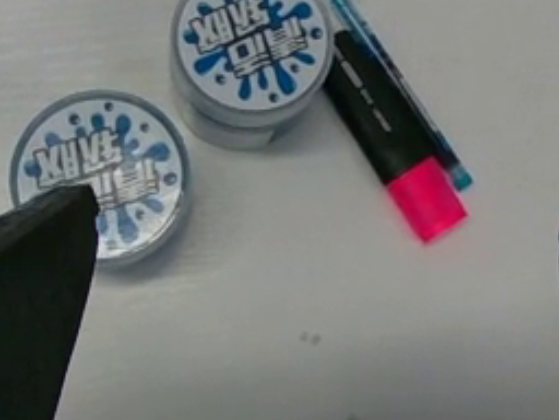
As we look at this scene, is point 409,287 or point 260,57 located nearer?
point 260,57

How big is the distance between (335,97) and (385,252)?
2.96 inches

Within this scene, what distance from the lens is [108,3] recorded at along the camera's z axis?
395mm

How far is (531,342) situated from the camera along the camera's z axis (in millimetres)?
401

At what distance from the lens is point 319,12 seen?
33.4 cm

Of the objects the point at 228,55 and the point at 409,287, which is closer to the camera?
the point at 228,55

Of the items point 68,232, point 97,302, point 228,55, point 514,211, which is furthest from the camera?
point 514,211

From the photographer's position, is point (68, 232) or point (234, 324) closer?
point (68, 232)

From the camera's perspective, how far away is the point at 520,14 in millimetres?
418

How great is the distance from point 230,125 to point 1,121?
108 millimetres

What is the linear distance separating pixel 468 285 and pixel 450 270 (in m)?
0.011

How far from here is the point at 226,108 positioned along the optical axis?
327mm

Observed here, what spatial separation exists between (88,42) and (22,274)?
0.936ft

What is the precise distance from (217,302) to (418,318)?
91 mm

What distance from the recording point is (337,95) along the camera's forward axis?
0.393 meters

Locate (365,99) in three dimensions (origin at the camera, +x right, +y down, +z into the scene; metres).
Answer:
(0.040, -0.051, 0.389)

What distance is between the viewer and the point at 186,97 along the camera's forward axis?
34.5cm

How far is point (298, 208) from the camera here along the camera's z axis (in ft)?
1.296

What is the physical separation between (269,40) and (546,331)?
0.632ft

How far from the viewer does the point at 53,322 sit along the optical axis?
0.448 ft

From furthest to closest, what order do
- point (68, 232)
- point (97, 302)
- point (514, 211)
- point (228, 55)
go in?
point (514, 211) > point (97, 302) > point (228, 55) > point (68, 232)

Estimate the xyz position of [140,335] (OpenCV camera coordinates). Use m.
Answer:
(-0.059, 0.053, 0.382)

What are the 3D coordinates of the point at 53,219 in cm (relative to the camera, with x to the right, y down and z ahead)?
(-3.4, 0.1, 13.4)
